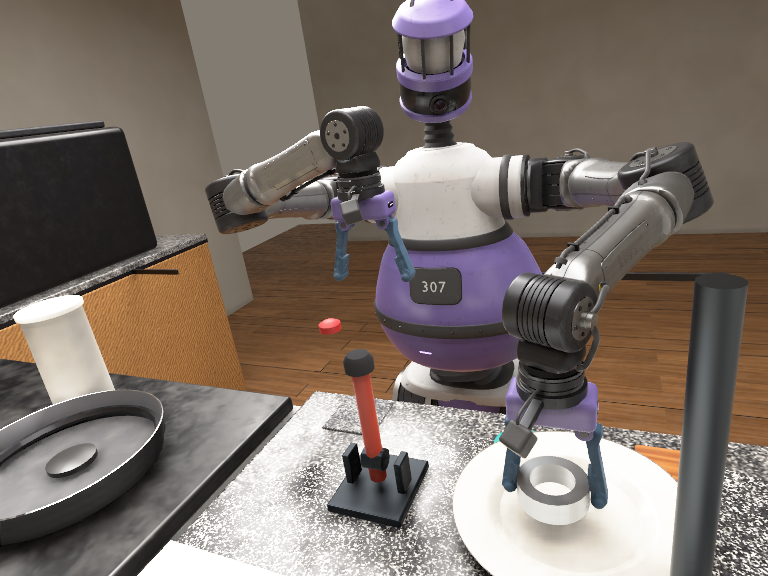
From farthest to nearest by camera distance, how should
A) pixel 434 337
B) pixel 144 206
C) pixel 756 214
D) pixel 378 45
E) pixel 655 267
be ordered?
pixel 378 45, pixel 756 214, pixel 655 267, pixel 144 206, pixel 434 337

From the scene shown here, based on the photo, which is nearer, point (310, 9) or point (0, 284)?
point (0, 284)

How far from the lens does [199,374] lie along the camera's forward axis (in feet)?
7.870

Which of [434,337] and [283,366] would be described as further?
[283,366]

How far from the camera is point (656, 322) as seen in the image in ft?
9.309

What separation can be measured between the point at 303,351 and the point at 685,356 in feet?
6.872

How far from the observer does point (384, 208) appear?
27.80 inches

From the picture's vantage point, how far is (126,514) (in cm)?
66.0

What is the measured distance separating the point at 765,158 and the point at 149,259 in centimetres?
433.6

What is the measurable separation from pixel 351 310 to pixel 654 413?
2086 mm

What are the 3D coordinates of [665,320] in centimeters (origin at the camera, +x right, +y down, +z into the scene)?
(160.5, 18.5, 284.5)

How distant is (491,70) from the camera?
14.173 feet

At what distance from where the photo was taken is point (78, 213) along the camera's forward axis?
6.199ft

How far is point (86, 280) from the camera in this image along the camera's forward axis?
187.9 cm

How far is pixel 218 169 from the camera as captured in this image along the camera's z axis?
3739 mm

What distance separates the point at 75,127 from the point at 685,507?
2234 mm

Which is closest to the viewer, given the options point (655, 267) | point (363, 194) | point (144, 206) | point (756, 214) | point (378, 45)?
point (363, 194)

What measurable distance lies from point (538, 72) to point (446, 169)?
3.738m

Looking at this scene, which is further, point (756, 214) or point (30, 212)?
point (756, 214)

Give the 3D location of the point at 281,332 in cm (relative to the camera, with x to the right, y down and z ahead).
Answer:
(-70.4, 30.6, 342.7)

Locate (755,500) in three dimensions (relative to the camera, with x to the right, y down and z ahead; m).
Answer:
(0.416, 0.238, 0.558)

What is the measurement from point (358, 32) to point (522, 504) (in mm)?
4877

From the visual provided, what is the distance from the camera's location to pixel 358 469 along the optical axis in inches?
26.10
